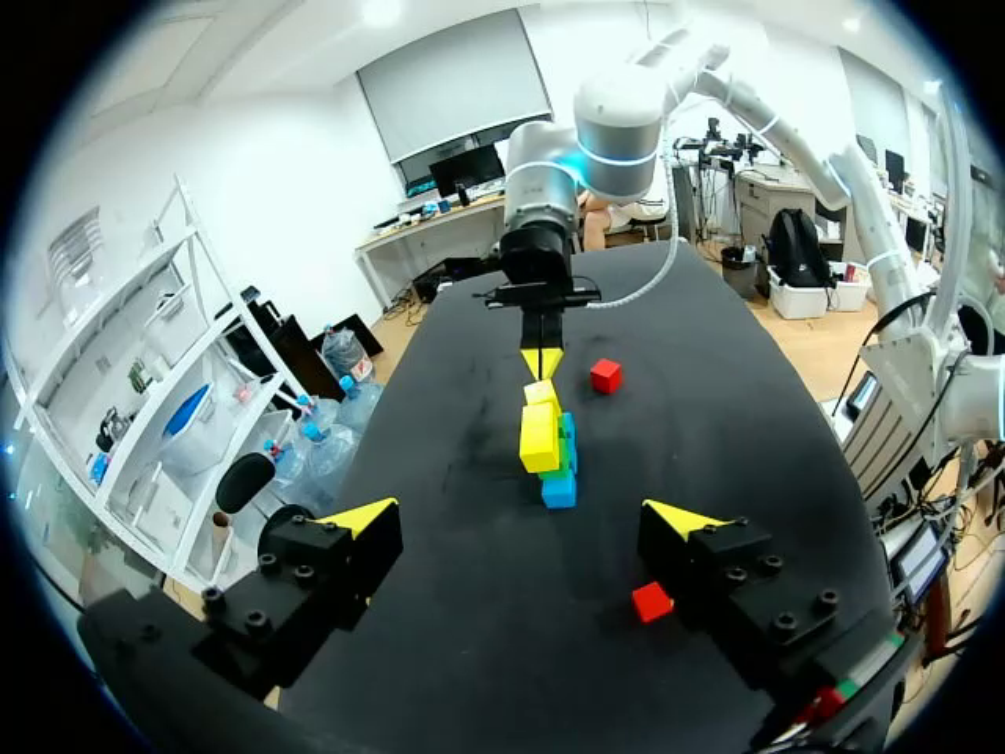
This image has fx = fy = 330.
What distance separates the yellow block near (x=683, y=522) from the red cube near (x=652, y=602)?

7.7 inches.

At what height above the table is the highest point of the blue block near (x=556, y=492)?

1.3 inches.

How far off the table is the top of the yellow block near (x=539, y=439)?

3.5 inches.

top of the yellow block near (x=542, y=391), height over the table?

3.4 inches.

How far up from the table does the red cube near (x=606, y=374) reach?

1.2 inches.

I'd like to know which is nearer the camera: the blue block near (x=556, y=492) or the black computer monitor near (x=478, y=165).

The blue block.

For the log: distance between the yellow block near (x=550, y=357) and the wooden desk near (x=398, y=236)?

104.6 inches.

